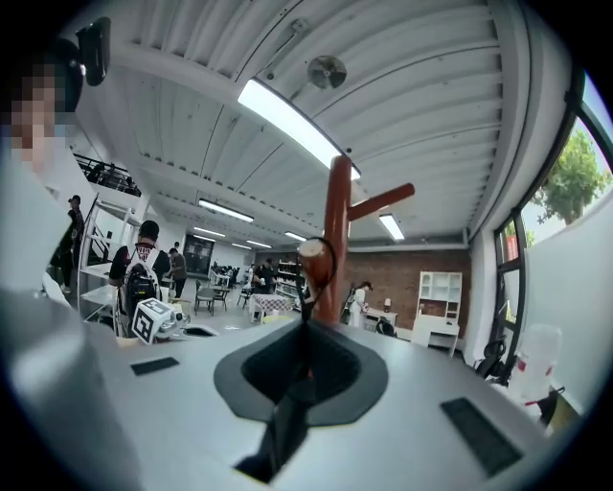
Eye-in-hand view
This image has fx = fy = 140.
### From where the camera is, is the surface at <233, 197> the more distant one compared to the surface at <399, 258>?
Nope.

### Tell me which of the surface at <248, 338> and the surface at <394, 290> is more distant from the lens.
surface at <394, 290>

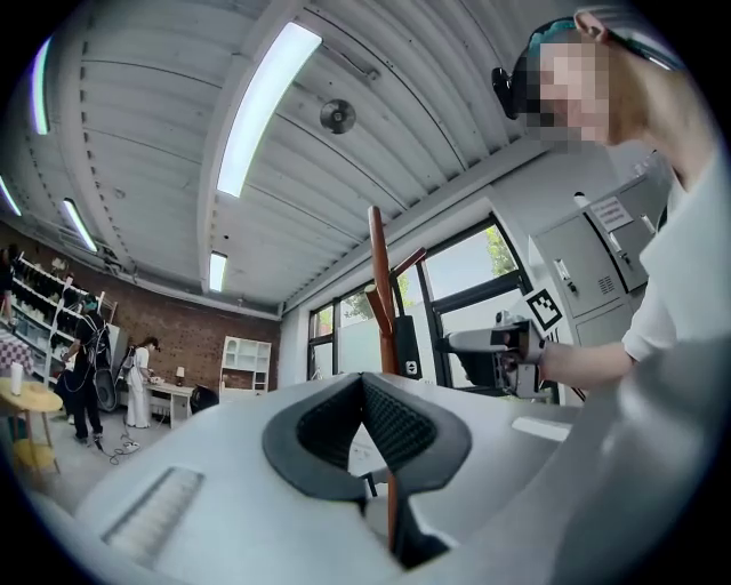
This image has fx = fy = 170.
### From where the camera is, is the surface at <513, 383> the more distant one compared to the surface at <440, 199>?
Nope.

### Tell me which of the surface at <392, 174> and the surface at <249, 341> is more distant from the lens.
surface at <249, 341>

